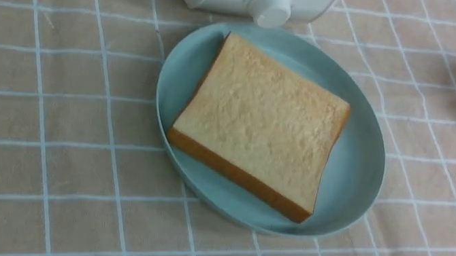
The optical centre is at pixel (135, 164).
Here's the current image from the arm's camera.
Operator: Where would the toast be in the camera's coordinate system (x right, y down, z forward)? Give x, y, z in centimeters.
Robot: 8.5, -3.0, 42.4
